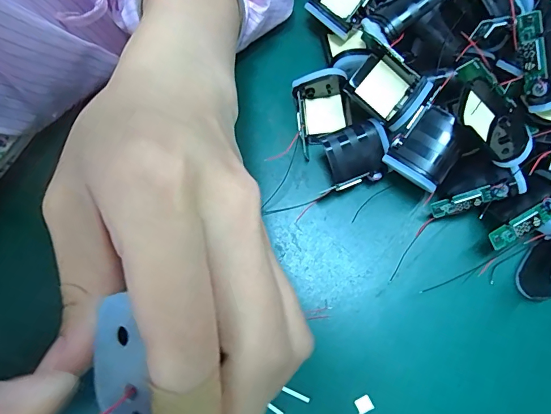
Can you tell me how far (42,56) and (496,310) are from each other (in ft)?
0.954

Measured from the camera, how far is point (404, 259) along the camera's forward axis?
9.76 inches

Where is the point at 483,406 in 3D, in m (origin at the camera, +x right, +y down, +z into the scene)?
(0.120, 0.115, 0.222)

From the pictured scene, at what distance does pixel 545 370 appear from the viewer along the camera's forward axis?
0.225 metres

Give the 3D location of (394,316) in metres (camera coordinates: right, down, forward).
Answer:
(0.073, 0.066, 0.240)

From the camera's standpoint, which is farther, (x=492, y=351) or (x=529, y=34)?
(x=492, y=351)

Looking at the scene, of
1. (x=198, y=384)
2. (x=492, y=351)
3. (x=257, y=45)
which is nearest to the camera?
(x=198, y=384)

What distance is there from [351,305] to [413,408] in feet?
0.219

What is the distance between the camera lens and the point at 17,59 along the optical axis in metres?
0.212

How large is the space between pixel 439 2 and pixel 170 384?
245 mm

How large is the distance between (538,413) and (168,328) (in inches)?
9.16

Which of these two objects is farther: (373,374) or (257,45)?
(257,45)

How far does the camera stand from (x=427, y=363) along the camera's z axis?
232 millimetres

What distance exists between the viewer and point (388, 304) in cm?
24.2

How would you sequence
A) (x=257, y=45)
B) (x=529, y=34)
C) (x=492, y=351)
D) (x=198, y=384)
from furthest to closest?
(x=257, y=45), (x=492, y=351), (x=529, y=34), (x=198, y=384)

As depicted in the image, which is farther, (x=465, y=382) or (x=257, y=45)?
(x=257, y=45)

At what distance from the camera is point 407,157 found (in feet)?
0.760

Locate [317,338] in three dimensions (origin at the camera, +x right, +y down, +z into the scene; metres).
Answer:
(0.026, 0.079, 0.240)

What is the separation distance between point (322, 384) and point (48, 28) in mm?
241

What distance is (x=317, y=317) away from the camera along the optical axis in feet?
0.795

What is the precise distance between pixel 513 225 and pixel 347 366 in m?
0.124

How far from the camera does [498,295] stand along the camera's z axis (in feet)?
0.778

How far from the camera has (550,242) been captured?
0.227m
